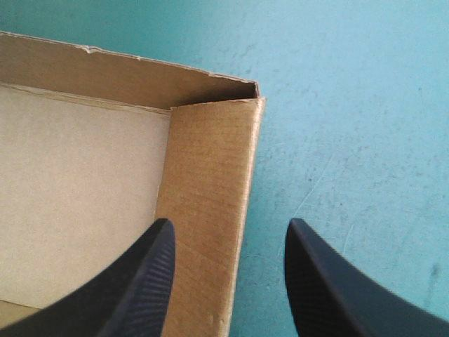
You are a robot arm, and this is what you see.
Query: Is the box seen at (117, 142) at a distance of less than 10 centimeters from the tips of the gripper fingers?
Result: No.
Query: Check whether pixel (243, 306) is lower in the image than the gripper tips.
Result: Yes.
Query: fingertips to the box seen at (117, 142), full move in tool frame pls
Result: Left 9.3 centimeters, down 2.3 centimeters, forward 17.7 centimeters.
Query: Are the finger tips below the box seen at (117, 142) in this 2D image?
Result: Yes.
